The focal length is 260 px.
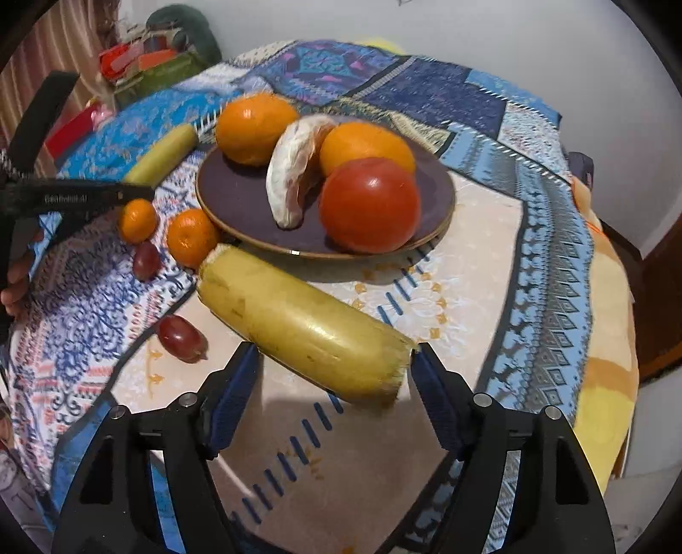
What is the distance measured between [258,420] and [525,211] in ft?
0.81

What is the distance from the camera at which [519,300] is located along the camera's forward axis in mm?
139

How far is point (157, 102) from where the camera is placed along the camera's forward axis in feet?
0.88

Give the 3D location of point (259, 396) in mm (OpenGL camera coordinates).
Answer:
(-34, -53, -112)

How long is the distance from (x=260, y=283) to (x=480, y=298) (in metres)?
0.12

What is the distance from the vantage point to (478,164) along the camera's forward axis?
22.2 centimetres

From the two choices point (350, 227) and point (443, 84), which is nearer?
point (350, 227)

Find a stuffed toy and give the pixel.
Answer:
(201, 34)

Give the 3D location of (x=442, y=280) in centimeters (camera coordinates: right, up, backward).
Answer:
(6.5, 0.1, -14.7)

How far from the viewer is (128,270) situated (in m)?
0.15

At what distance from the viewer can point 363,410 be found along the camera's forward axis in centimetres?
11.3

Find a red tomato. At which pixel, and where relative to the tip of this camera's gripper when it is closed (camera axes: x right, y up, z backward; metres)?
(369, 205), offset (0.014, 0.069, 0.022)

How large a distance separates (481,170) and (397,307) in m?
0.18

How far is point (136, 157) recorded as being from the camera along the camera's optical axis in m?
0.22

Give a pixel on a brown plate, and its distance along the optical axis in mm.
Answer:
(238, 191), 169 mm

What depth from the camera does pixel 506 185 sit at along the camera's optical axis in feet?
0.66

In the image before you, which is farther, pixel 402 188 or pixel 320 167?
pixel 320 167

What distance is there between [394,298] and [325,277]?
0.129 feet

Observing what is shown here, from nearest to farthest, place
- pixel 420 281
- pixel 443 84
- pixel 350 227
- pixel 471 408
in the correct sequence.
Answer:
pixel 471 408, pixel 350 227, pixel 420 281, pixel 443 84

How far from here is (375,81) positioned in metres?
0.33
